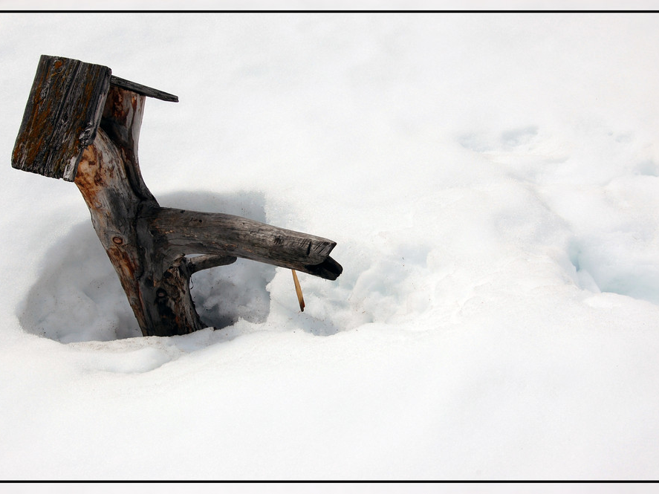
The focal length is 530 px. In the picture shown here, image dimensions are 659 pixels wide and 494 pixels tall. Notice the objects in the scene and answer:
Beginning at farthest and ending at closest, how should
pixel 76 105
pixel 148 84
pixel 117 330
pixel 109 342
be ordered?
pixel 148 84 → pixel 117 330 → pixel 109 342 → pixel 76 105

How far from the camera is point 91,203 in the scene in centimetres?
236

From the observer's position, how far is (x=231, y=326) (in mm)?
2727

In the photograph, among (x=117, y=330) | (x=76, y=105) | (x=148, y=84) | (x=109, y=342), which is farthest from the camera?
(x=148, y=84)

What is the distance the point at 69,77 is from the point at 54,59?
0.11 metres

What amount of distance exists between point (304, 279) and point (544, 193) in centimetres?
156

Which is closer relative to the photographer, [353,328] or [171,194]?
[353,328]

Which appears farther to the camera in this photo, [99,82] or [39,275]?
[39,275]

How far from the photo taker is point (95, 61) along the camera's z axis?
433 centimetres

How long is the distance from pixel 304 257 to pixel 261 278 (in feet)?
3.30

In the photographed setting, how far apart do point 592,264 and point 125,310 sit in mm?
2596

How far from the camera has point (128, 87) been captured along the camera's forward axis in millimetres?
2222

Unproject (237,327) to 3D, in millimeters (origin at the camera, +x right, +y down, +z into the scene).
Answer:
(-467, 407, 2702)

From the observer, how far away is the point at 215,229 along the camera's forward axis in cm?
238

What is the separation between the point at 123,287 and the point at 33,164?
817 millimetres

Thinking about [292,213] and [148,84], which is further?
[148,84]

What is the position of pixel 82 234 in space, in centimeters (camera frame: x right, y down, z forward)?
(-143, -7, 306)

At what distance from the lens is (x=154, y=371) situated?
7.05 ft

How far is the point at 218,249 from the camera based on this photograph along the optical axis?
245 centimetres

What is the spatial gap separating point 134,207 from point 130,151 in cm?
26

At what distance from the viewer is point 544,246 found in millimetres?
2793

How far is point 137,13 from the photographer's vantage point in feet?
15.1

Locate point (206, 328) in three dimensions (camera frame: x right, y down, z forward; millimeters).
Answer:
(-637, 425, 2765)
